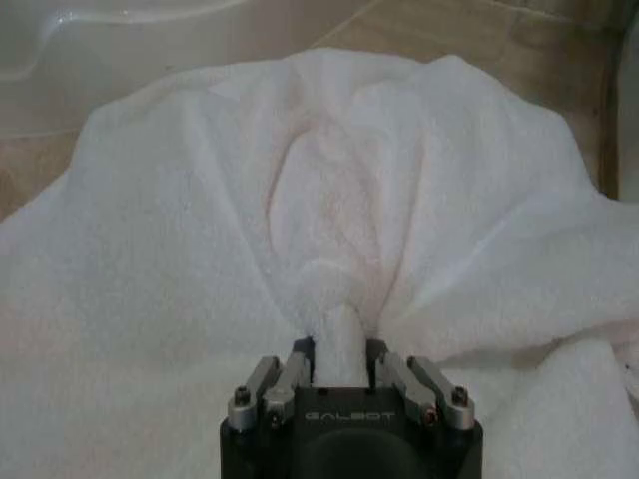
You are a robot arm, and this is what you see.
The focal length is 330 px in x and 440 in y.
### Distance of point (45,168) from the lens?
35.2 centimetres.

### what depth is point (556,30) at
57.7 centimetres.

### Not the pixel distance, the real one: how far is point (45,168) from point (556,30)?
78.8 centimetres.

